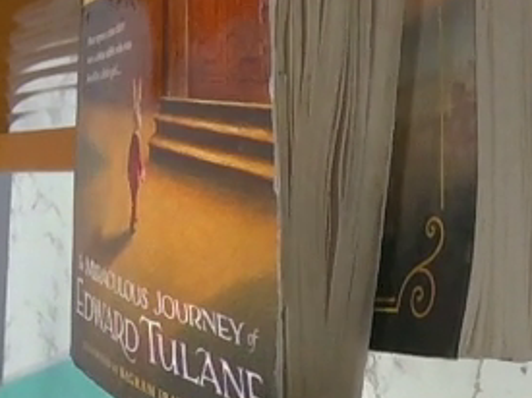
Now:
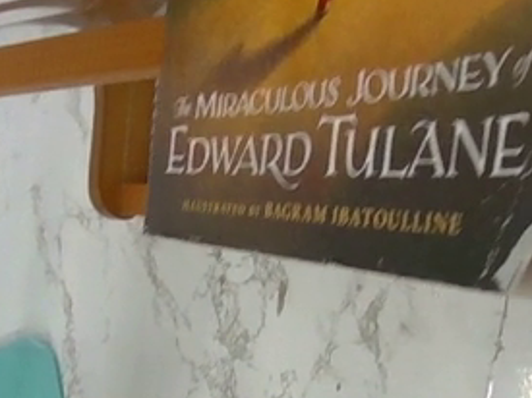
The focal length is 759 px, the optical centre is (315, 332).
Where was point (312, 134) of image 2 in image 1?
[137, 325]
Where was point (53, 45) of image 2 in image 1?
[59, 134]
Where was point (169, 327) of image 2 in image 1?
hidden
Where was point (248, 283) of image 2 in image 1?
hidden
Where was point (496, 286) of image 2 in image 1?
moved
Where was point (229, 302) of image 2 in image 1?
hidden
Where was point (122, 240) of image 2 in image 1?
hidden
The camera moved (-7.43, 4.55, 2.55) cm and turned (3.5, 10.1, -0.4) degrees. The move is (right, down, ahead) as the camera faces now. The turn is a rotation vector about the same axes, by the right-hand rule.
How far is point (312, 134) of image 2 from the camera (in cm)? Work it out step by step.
Match in image 1: (137, 325)
Lens distortion: small
Without the rotation = (137, 325) rotated by (-3.5, -10.1, 0.4) degrees = (-12, 371)
Shift in x = -12 − 312 = -324 px
Pixels from centre = -12 − 315 = -327 px
Depth = (focal length × move right − pixels from centre × move ahead) / shift = (759 × (-7.43) − (-327) × 2.55) / (-324) = (-5639.37 − (-833.85)) / (-324) = -4805.52 / (-324) = 14.8 cm
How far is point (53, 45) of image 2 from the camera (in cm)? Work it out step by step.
Match in image 1: (59, 134)
Lens distortion: small
Without the rotation = (59, 134) rotated by (-3.5, -10.1, 0.4) degrees = (-95, 167)
Shift in x = -95 − 53 = -148 px
Pixels from centre = -95 − 315 = -410 px
Depth = (focal length × move right − pixels from centre × move ahead) / shift = (759 × (-7.43) − (-410) × 2.55) / (-148) = (-5639.37 − (-1045.5)) / (-148) = -4593.87 / (-148) = 31.0 cm
